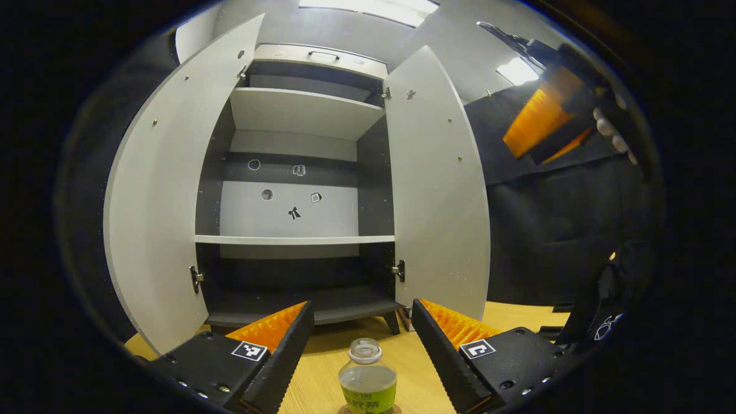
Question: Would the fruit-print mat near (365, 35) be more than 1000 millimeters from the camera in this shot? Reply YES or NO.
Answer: I'd need a view that shows the fruit-print mat, and this one doesn't.

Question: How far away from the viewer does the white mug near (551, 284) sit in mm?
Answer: I can't spot any white mug.

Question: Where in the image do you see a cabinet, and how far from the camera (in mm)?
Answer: (304, 175), 664 millimeters

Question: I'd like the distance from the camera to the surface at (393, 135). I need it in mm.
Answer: About 507 millimeters.

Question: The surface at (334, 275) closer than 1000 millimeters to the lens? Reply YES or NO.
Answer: YES.

